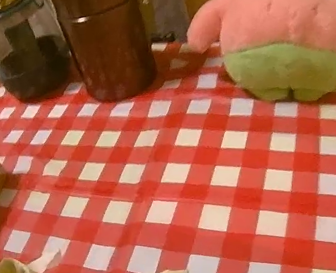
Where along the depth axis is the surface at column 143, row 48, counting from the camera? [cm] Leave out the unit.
52.3
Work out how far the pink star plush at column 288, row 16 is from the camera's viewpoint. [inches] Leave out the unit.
15.1
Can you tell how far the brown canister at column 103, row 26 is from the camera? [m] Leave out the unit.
0.477
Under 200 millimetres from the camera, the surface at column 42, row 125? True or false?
False.
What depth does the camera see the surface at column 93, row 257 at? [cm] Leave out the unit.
36.1
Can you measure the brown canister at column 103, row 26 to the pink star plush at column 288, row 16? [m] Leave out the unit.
0.227
